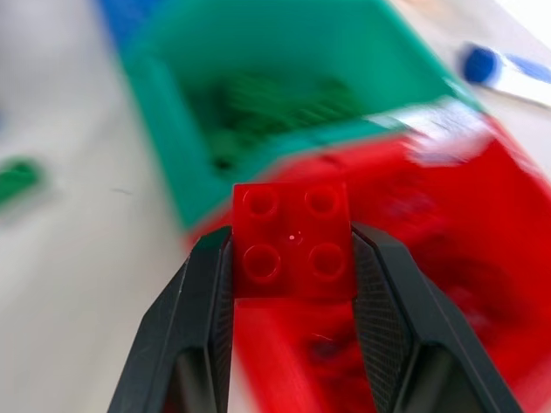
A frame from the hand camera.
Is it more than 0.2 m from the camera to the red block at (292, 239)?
No.
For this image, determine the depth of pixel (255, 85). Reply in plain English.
It's 0.227 m away.
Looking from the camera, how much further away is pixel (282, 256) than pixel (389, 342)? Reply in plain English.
0.022 m farther.
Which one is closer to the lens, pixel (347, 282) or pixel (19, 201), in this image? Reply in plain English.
Pixel (347, 282) is closer to the camera.
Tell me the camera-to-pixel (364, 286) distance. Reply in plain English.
I'd estimate 0.078 m.
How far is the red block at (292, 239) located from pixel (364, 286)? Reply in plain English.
It's about 0.021 m.
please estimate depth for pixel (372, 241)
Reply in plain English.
Roughly 0.078 m from the viewpoint.
